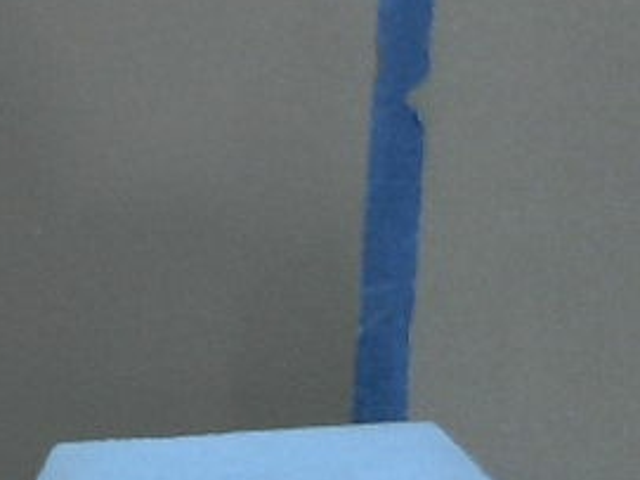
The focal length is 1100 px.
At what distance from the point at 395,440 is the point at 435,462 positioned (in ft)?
0.033

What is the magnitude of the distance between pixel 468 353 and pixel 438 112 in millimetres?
43

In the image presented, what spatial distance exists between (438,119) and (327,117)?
0.020 meters

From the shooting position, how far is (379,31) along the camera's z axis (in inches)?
7.64

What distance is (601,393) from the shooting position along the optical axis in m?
0.204

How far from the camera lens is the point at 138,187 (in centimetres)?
19.2

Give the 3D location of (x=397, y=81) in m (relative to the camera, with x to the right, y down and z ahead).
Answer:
(0.014, -0.028, 0.195)

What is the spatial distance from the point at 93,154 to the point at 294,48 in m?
0.040

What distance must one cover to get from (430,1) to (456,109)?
0.020 metres

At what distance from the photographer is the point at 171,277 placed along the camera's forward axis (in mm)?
194

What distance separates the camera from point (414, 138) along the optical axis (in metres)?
0.196

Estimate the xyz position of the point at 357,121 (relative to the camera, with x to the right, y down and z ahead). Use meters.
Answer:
(0.007, -0.021, 0.195)

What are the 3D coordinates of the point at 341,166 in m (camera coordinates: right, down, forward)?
(0.004, -0.013, 0.196)

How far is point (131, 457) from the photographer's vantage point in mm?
143

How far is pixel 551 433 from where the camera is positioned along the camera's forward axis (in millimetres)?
203

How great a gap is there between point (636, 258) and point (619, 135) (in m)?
0.022

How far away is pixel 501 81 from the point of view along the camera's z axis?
197 millimetres

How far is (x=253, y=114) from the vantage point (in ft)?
0.634
